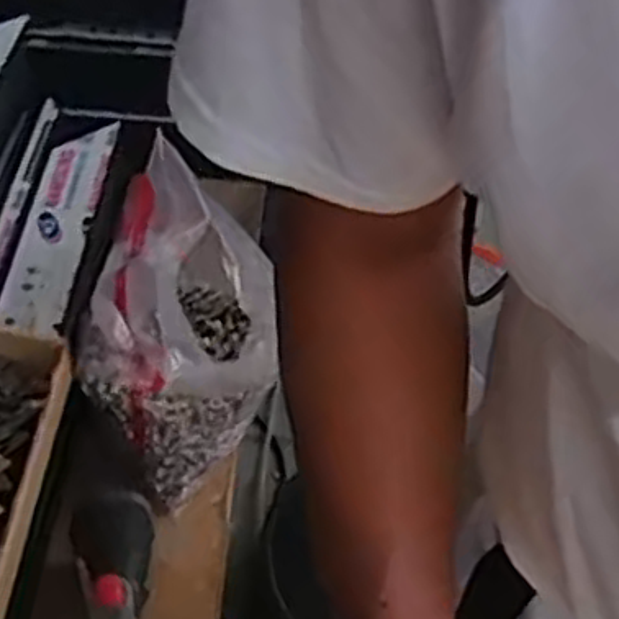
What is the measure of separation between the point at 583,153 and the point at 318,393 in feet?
0.623

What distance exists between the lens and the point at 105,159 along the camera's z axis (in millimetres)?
736

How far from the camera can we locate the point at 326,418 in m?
0.396

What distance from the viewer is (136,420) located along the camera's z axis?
0.637m

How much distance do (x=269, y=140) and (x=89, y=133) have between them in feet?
1.426

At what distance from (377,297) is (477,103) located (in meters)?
0.151

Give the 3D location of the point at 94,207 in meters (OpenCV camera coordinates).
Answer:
(-0.150, -0.070, 0.703)

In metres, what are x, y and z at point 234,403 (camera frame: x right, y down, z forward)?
(-0.049, 0.063, 0.654)

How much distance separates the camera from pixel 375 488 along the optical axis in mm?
395

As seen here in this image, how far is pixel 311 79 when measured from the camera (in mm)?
316

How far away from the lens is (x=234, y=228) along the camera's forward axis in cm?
65.3

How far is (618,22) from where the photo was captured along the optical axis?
205 millimetres

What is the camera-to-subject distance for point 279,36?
1.021 ft

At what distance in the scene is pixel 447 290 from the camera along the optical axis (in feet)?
1.347

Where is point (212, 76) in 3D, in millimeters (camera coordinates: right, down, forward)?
(-32, -75, 334)

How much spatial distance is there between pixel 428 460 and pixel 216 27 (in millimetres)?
184

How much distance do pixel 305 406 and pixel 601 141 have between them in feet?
0.657
